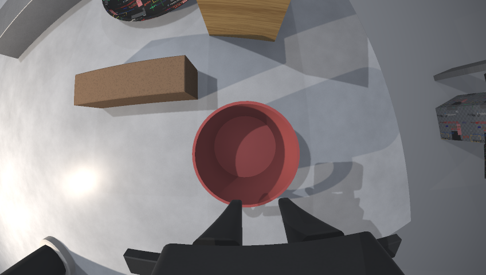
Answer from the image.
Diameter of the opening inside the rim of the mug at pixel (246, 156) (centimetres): 8.1 cm
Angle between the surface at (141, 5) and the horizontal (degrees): 0 deg
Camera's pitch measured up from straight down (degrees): 3 deg
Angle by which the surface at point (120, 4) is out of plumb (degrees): 63 deg
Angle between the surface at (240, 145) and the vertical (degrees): 90 deg
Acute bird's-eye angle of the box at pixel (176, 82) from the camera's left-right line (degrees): 2 deg
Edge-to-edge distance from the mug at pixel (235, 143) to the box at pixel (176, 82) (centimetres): 3.6 cm
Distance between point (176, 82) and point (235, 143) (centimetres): 9.4 cm
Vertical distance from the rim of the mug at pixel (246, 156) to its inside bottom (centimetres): 7.1 cm
